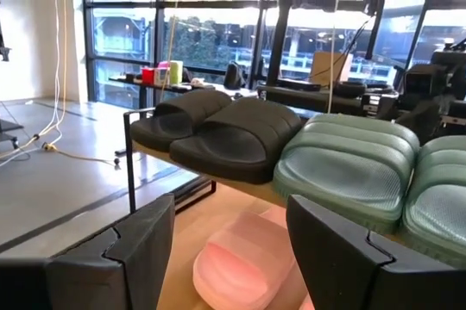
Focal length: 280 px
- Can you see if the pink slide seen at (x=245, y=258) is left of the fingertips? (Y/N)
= N
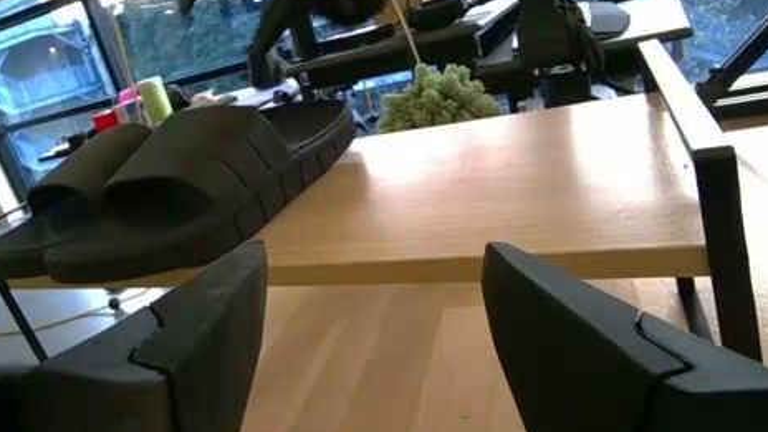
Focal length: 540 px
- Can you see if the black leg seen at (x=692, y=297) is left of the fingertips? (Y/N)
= N
